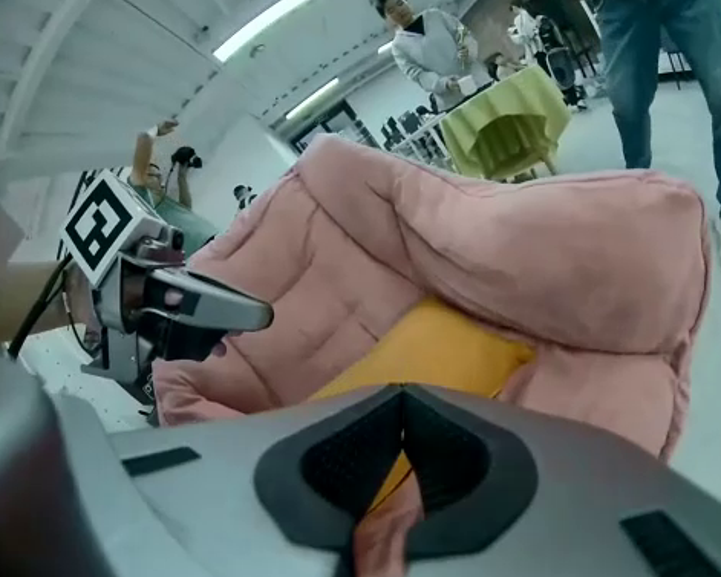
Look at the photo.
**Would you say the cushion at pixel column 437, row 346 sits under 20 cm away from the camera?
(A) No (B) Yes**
(A) No

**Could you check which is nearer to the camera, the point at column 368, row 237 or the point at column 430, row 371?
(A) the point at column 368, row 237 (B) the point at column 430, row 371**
(B) the point at column 430, row 371

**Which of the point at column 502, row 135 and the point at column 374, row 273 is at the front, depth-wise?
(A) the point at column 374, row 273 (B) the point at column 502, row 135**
(A) the point at column 374, row 273

